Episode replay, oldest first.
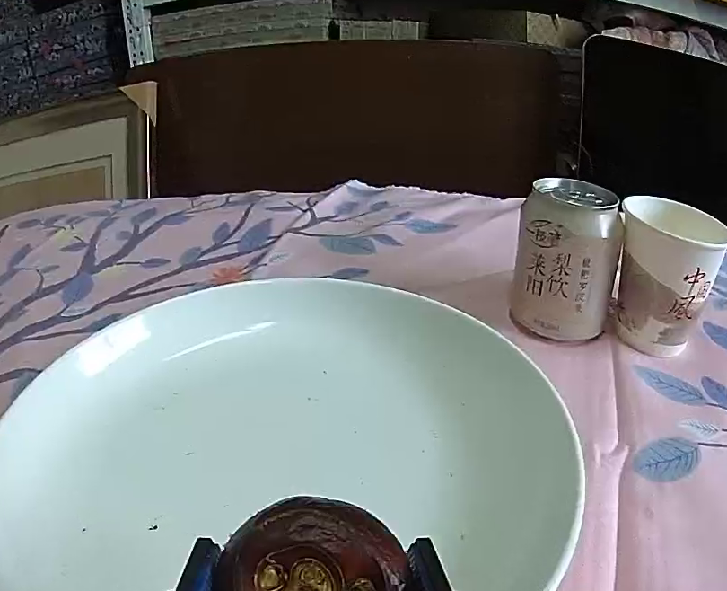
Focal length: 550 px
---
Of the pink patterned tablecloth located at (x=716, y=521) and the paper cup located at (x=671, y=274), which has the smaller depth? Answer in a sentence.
Of the pink patterned tablecloth located at (x=716, y=521) and the paper cup located at (x=671, y=274), nearest the camera position is the pink patterned tablecloth.

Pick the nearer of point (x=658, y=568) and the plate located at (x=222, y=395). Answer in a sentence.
Of point (x=658, y=568) and the plate located at (x=222, y=395), the one in front from the camera's view is point (x=658, y=568).

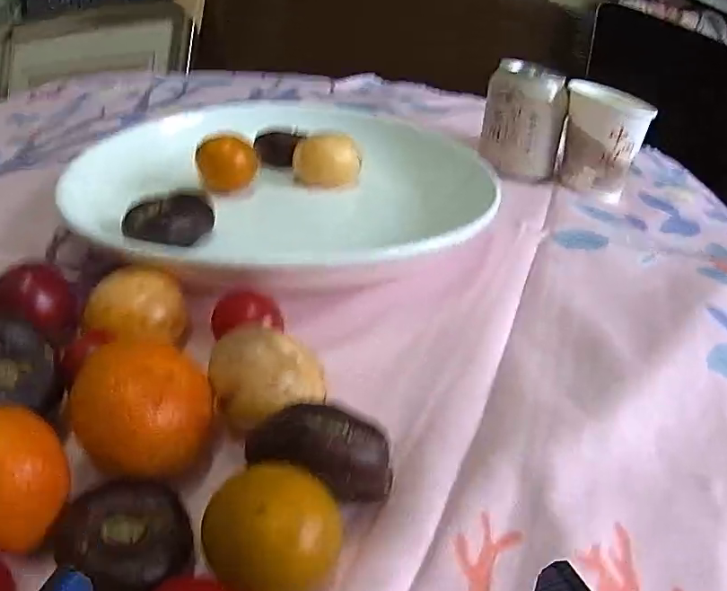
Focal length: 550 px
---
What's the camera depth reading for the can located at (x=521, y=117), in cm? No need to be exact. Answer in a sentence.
The range from the camera to the can located at (x=521, y=117) is 41 cm.

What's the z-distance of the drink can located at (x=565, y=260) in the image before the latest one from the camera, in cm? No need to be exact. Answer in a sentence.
The scene depth at the drink can located at (x=565, y=260) in the image before the latest one is 31 cm.

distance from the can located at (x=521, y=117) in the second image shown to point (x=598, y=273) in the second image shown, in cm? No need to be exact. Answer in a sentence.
Measured in 3D, the distance from the can located at (x=521, y=117) in the second image shown to point (x=598, y=273) in the second image shown is 16 cm.

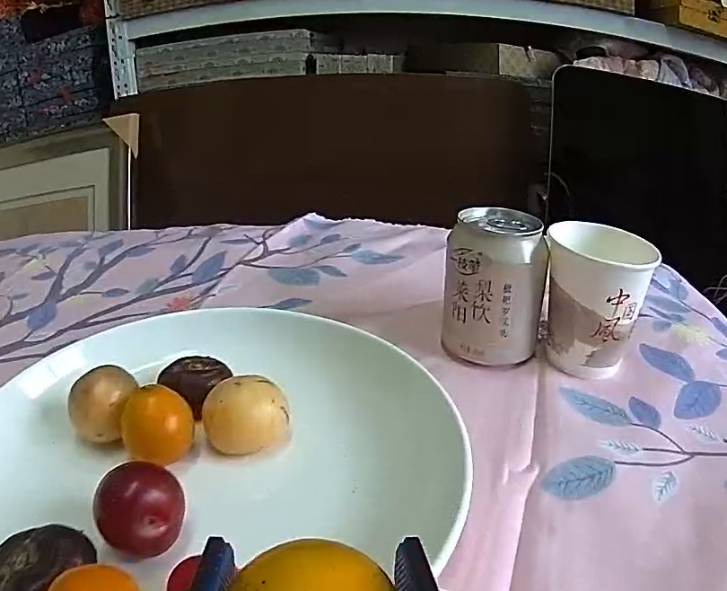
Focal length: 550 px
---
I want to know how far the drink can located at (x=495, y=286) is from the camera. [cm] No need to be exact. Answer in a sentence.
The distance between the lens and the drink can located at (x=495, y=286) is 32 cm.

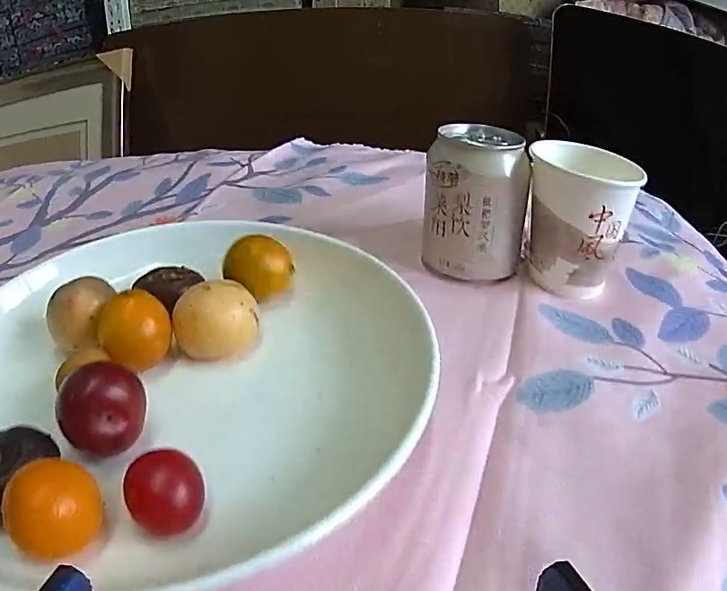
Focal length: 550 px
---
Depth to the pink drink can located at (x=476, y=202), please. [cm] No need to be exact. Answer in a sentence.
From the lens, the pink drink can located at (x=476, y=202) is about 32 cm away.

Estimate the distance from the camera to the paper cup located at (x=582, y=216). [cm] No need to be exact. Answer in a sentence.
From the lens, the paper cup located at (x=582, y=216) is about 30 cm away.

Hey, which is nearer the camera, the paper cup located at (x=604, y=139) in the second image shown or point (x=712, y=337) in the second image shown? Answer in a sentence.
Of the two, the paper cup located at (x=604, y=139) in the second image shown and point (x=712, y=337) in the second image shown, the one nearest the camera is point (x=712, y=337) in the second image shown.

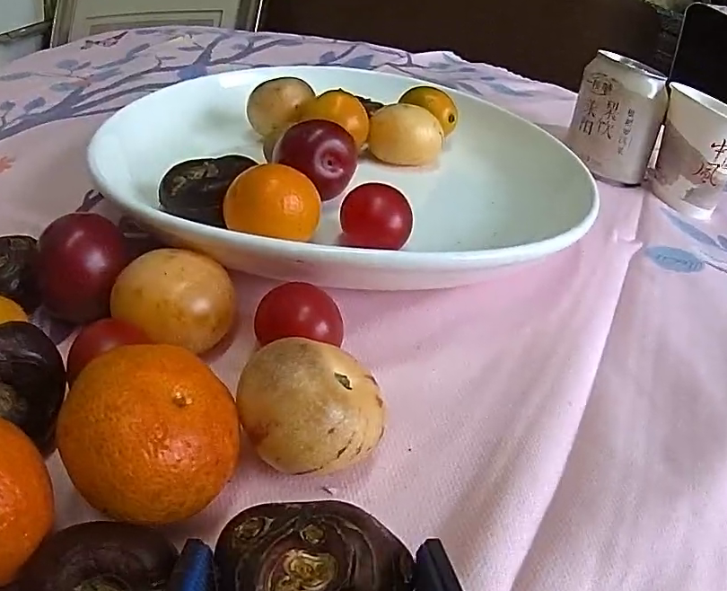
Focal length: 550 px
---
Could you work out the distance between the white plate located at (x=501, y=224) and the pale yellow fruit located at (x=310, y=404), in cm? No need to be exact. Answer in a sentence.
The white plate located at (x=501, y=224) and the pale yellow fruit located at (x=310, y=404) sit about 17 cm from each other.

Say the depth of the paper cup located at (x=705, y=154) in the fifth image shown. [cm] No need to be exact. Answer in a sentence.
From where the picture was taken, the paper cup located at (x=705, y=154) in the fifth image shown is about 32 cm away.

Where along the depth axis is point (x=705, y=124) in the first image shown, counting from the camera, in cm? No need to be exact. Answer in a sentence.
Point (x=705, y=124) in the first image shown sits 86 cm from the camera.

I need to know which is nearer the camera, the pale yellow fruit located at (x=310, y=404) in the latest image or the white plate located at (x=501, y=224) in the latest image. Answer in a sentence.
Comparing how far the pale yellow fruit located at (x=310, y=404) in the latest image and the white plate located at (x=501, y=224) in the latest image are from the camera, the nearer is the pale yellow fruit.

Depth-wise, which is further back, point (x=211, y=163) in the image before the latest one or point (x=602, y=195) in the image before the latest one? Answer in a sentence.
Ranking point (x=211, y=163) in the image before the latest one and point (x=602, y=195) in the image before the latest one by depth, the farther comes out as point (x=211, y=163) in the image before the latest one.

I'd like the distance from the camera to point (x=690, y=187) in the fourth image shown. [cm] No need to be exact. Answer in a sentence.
Measured from the camera, point (x=690, y=187) in the fourth image shown is 94 cm away.

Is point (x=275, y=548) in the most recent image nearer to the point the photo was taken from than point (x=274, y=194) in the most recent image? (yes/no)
yes

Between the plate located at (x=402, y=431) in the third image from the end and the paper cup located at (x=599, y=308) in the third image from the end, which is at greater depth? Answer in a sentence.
Out of the plate located at (x=402, y=431) in the third image from the end and the paper cup located at (x=599, y=308) in the third image from the end, the one further from the camera is the paper cup.

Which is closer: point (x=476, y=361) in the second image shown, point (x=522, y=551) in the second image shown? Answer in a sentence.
Looking at point (x=476, y=361) in the second image shown and point (x=522, y=551) in the second image shown, the camera sits closer to point (x=522, y=551) in the second image shown.

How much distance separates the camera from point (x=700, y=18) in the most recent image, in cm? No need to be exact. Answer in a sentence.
Point (x=700, y=18) in the most recent image has a depth from the camera of 81 cm.

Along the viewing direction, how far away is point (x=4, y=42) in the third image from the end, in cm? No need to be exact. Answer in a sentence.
The camera sees point (x=4, y=42) in the third image from the end at a depth of 117 cm.

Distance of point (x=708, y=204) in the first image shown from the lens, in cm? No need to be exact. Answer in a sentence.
Along the camera's viewing axis, point (x=708, y=204) in the first image shown is 92 cm out.

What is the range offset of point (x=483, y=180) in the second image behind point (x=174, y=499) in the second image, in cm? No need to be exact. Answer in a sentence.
Behind point (x=174, y=499) in the second image, at a greater camera distance, sits point (x=483, y=180) in the second image, by 19 cm.

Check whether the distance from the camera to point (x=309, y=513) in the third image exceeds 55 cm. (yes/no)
no

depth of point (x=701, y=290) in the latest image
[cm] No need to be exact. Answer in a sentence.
In camera coordinates, point (x=701, y=290) in the latest image has a depth of 26 cm.

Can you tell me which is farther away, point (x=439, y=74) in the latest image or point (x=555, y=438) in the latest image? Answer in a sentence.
Between point (x=439, y=74) in the latest image and point (x=555, y=438) in the latest image, the object deeper in the scene is point (x=439, y=74) in the latest image.

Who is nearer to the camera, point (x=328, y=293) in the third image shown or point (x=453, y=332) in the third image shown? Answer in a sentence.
In the comparison between point (x=328, y=293) in the third image shown and point (x=453, y=332) in the third image shown, the closer to the camera is point (x=453, y=332) in the third image shown.

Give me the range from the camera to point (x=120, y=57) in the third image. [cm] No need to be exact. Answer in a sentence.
Along the camera's viewing axis, point (x=120, y=57) in the third image is 112 cm out.

